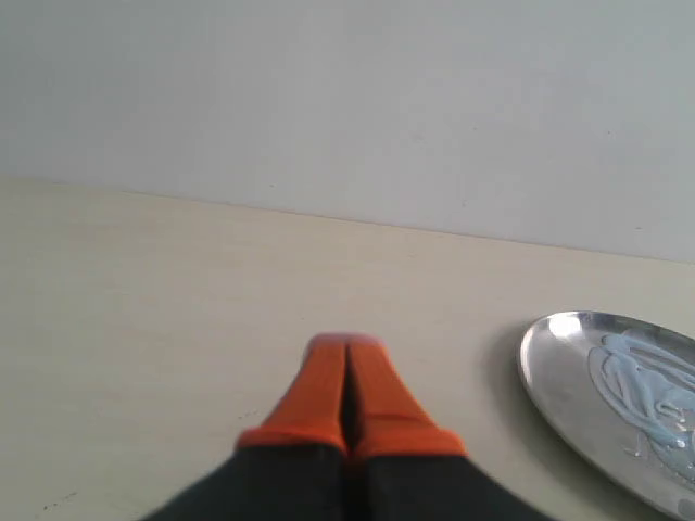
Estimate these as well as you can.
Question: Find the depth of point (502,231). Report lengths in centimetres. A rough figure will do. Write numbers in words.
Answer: Seventy-two centimetres.

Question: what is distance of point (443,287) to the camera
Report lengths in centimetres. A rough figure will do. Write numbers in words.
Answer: Fifty-eight centimetres.

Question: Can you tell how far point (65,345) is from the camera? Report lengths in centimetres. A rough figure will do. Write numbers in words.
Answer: Forty centimetres.

